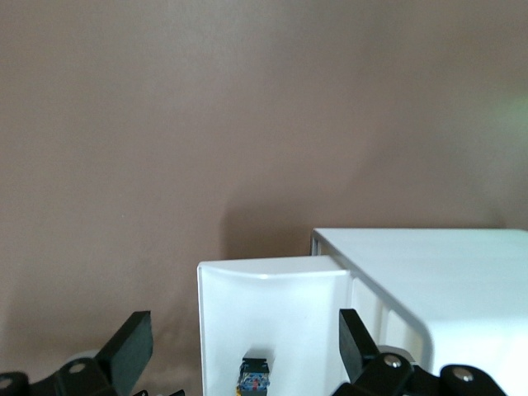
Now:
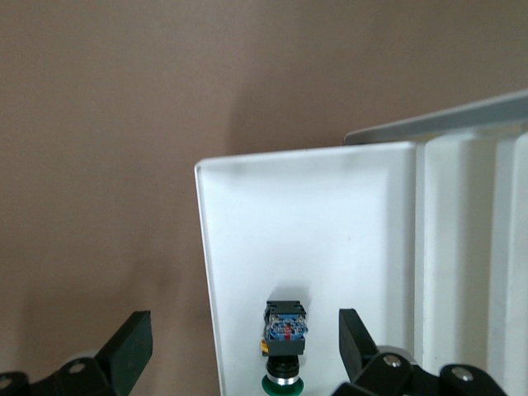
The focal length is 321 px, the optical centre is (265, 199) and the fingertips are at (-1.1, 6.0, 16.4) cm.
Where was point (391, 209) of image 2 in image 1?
[336, 302]
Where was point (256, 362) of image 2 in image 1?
out of view
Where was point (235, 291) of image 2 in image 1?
[220, 350]
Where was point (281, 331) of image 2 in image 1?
[250, 384]
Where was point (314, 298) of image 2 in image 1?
[277, 357]
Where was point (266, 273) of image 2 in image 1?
[243, 338]
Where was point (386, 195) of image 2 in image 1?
[333, 295]
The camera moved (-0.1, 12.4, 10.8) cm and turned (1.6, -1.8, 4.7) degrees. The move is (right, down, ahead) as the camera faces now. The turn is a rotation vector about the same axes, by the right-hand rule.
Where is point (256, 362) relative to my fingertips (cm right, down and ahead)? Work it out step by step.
In image 1: out of view, so can't triangulate
Depth: about 31.0 cm
Right of the camera: about -1.0 cm
Down from the camera: about 15.9 cm
From the fingertips = (right, down, depth) - fingertips = (-1.0, 15.9, 31.0) - (-1.1, 6.0, 16.4) = (0.1, 9.9, 14.6) cm
Between the fingers? no
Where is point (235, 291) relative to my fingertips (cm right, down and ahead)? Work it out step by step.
In image 1: (220, 350)
Lens distortion: small
With the camera's turn undone = (220, 350) rotated by (-1.6, 1.8, -4.7) degrees = (243, 363)
Shift in y = 363 - 291 = 72 px
Pixels from centre = 363 - 199 = 164 px
Depth = (focal length * move down - pixels from centre * move ahead) / shift = (321 * 12.4 - 164 * 10.8) / 72 = (3980.4 - 1771.2) / 72 = 2209.2 / 72 = 30.7 cm
Right of the camera = (x - centre x) * depth / focal length = (235 - 265) * 30.7 / 321 = -2.9 cm
Down from the camera = (y - centre y) * depth / focal length = (291 - 199) * 30.7 / 321 = 8.8 cm
From the fingertips = (right, down, depth) - fingertips = (-2.9, 8.8, 30.7) - (-1.1, 6.0, 16.4) = (-1.8, 2.8, 14.3) cm
Between the fingers? no
